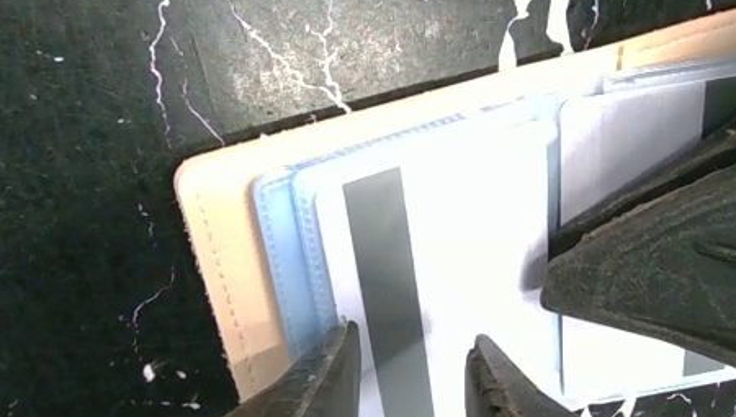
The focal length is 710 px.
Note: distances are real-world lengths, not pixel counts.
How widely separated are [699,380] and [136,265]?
0.156 metres

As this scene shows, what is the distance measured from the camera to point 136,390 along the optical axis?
0.146 metres

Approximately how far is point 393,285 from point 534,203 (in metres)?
0.037

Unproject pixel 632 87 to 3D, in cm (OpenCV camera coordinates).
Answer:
(6.0, -2.7, 15.9)

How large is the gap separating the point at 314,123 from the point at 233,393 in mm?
62

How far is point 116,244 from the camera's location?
0.134 m

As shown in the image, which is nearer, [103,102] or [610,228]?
[103,102]

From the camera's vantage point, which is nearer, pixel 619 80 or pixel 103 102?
pixel 103 102

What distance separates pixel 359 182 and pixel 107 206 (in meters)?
0.047

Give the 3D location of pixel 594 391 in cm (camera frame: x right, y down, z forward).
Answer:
(6.2, 5.0, 18.5)

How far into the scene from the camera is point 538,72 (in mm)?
156

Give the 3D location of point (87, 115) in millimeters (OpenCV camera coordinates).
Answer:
(-47, -16, 124)

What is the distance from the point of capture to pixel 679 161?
0.159 m

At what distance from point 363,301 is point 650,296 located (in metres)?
0.062

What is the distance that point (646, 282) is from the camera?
147 millimetres

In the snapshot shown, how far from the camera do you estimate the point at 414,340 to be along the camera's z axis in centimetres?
16.0

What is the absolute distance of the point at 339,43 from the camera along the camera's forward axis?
13.7 cm

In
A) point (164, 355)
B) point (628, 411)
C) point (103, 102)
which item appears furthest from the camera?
point (628, 411)

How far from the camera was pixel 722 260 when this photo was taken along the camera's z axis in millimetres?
140

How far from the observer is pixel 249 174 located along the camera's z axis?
136mm

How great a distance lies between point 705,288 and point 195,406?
11.2cm

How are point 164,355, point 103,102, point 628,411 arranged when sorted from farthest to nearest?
point 628,411 → point 164,355 → point 103,102
